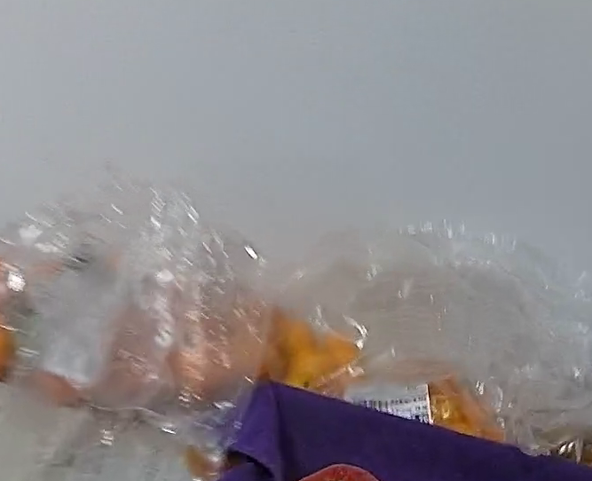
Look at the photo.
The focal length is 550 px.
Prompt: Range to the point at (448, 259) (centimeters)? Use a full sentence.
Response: In this image, the depth of the point at (448, 259) is roughly 37.3 cm.

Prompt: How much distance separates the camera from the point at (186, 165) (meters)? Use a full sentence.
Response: The depth of the point at (186, 165) is 0.392 m.

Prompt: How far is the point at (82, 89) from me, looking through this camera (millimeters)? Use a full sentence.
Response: The point at (82, 89) appears at a camera distance of 375 mm.

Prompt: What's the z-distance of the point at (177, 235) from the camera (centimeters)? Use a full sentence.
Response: The z-distance from the camera to the point at (177, 235) is 31.7 cm.

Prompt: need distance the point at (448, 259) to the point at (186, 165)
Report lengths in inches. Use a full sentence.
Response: From the point at (448, 259) to the point at (186, 165) it is 7.8 in.

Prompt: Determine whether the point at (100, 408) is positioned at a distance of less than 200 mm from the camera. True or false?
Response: False

